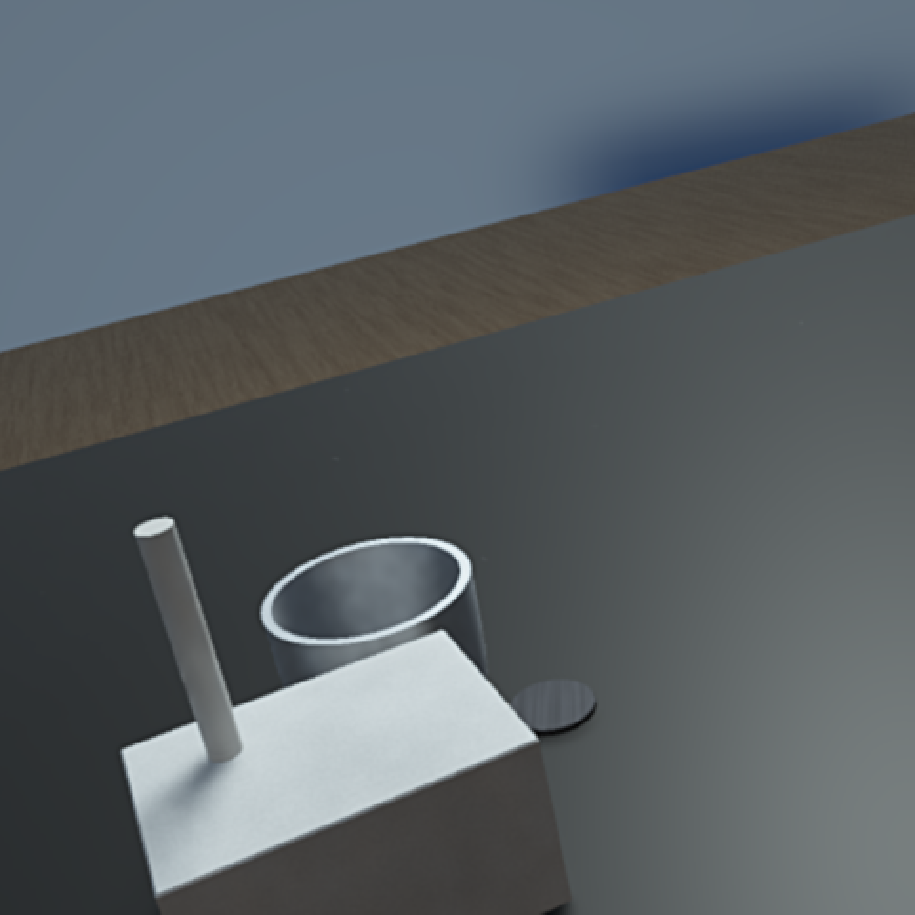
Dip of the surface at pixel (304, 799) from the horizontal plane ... 0 deg
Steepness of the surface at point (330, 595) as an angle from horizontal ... 89 deg
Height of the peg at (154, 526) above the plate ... 0.05 metres
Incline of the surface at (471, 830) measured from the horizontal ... 90 deg
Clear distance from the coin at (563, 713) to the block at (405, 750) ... 0.02 metres
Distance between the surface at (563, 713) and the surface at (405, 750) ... 0.08 metres
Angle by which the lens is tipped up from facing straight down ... 69 deg
